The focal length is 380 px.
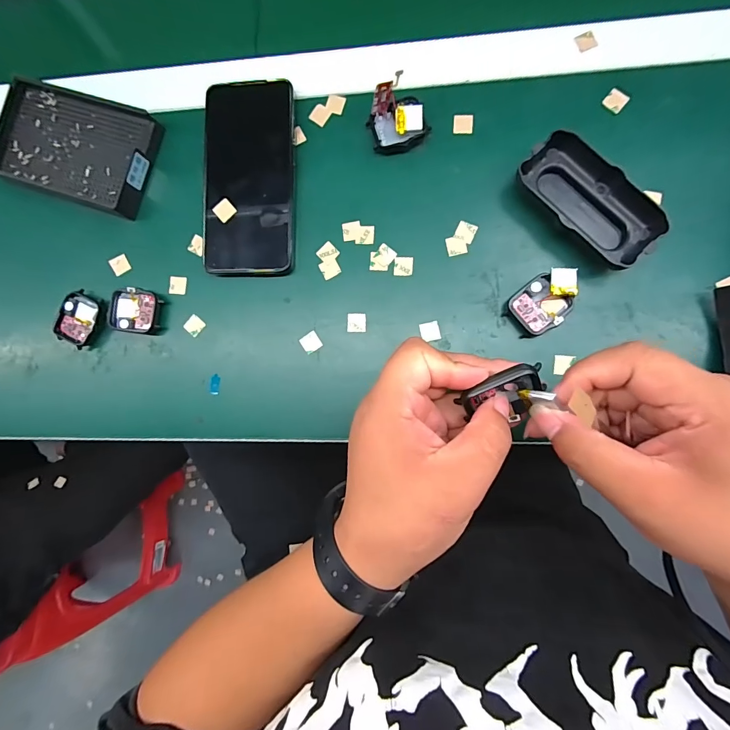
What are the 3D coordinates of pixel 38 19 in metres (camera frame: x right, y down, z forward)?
(-0.576, -0.609, 0.673)

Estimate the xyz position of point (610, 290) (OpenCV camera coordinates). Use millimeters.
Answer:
(195, -59, 302)

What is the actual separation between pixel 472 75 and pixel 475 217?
0.122 metres

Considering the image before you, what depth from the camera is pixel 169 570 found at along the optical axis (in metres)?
1.046

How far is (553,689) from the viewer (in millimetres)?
201

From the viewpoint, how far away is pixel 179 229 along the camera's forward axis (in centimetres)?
35.0

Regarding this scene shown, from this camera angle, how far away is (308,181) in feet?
1.090

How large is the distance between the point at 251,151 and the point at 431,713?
39.8 centimetres

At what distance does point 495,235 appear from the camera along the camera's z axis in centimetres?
31.1

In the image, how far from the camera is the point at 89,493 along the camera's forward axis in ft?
2.159

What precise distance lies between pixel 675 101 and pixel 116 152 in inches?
18.46

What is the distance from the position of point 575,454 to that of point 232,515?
423 mm

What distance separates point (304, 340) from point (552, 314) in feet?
0.655

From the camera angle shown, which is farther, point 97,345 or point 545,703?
point 97,345

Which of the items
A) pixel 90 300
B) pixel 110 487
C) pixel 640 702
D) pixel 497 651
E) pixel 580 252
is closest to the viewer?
pixel 640 702

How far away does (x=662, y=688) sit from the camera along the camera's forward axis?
19.0 centimetres

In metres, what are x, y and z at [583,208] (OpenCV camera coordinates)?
(0.173, -0.124, 0.301)

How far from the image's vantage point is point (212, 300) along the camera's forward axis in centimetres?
33.8

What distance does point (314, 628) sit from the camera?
0.251m

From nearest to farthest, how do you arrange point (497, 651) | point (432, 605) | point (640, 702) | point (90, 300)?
point (640, 702) → point (497, 651) → point (432, 605) → point (90, 300)

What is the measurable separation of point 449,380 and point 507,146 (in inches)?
9.06

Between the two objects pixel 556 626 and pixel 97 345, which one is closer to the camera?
pixel 556 626

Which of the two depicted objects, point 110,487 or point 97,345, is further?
point 110,487
